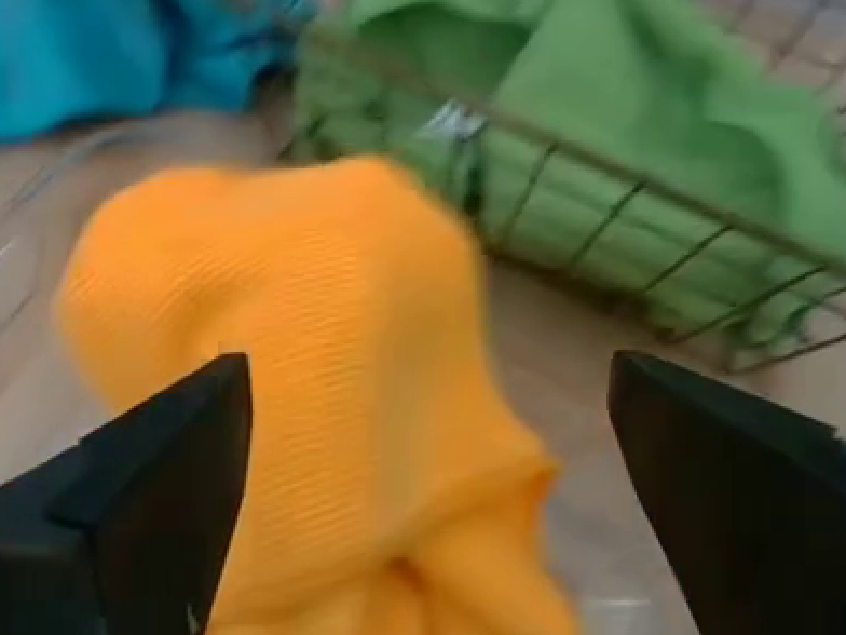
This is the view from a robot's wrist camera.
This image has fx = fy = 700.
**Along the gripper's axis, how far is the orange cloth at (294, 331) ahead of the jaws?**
2.5 inches

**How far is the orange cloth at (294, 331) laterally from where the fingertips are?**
left 1.1 inches

